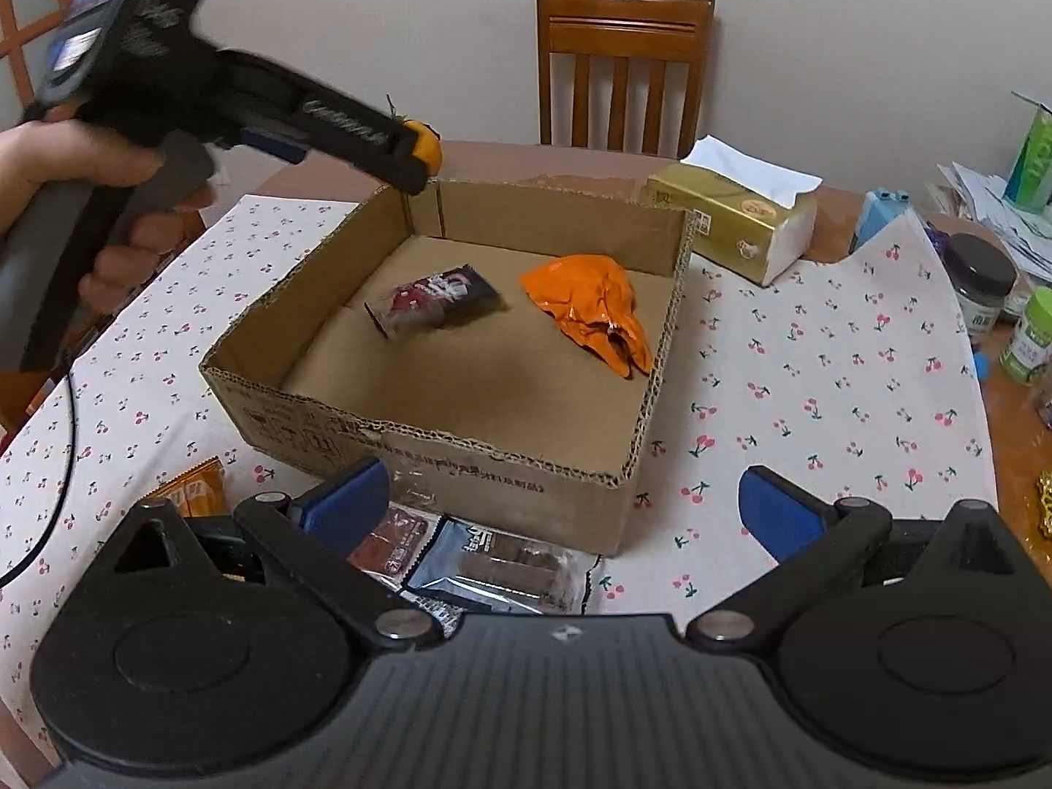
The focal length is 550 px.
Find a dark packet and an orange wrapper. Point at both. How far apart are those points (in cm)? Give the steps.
Dark packet: pixel (460, 292), depth ~ 38.3 cm
Orange wrapper: pixel (586, 292), depth ~ 37.7 cm
Offset in the image plane ~ 8.9 cm
Depth offset = 38.3 - 37.7 = 0.6 cm
Distance = sqrt(offset in the image plane**2 + depth offset**2) = sqrt(8.9**2 + 0.6**2) = 8.9 cm
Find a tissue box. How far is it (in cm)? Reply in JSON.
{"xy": [752, 236], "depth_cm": 41.8}
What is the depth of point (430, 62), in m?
1.237
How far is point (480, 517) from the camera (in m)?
0.274
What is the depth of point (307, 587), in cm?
6.2
